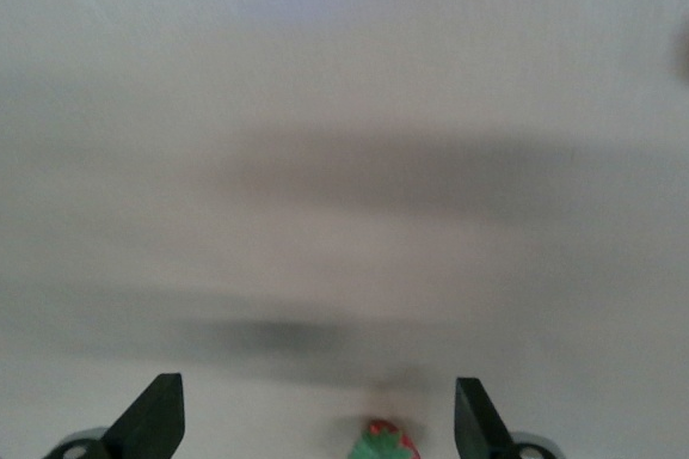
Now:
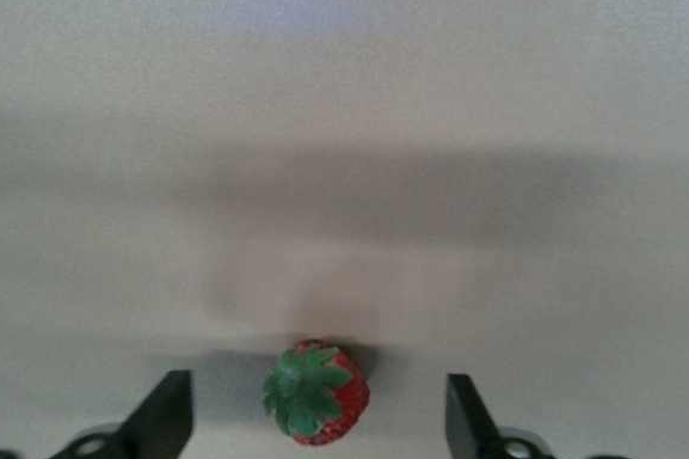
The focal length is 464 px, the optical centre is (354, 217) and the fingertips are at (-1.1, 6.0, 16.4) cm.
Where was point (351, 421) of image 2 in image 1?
out of view
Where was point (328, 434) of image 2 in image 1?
out of view
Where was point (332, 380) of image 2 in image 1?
out of view
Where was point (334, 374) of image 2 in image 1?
[403, 455]
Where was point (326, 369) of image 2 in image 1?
[397, 451]
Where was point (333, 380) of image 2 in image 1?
out of view
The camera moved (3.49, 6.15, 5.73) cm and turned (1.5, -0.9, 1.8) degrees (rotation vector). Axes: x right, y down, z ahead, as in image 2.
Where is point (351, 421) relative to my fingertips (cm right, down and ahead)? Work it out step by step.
Match in image 1: out of view, so can't triangulate
Depth ≈ 14.7 cm
Right of the camera = (x - centre x) · depth / focal length = (351 - 354) · 14.7 / 464 = -0.1 cm
Down from the camera = (y - centre y) · depth / focal length = (421 - 217) · 14.7 / 464 = 6.5 cm
Offset = (right, down, depth) - fingertips = (-0.1, 6.5, 14.7) - (-1.1, 6.0, 16.4) = (1.0, 0.5, -1.7) cm
Between the fingers? yes
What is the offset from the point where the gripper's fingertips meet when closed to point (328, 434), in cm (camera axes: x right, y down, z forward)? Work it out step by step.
Match in image 1: out of view, so can't triangulate
Depth ≈ 14.4 cm
Right of the camera = (x - centre x) · depth / focal length = (328 - 354) · 14.4 / 464 = -0.8 cm
Down from the camera = (y - centre y) · depth / focal length = (434 - 217) · 14.4 / 464 = 6.7 cm
Offset = (right, down, depth) - fingertips = (-0.8, 6.7, 14.4) - (-1.1, 6.0, 16.4) = (0.3, 0.7, -2.0) cm
Between the fingers? yes
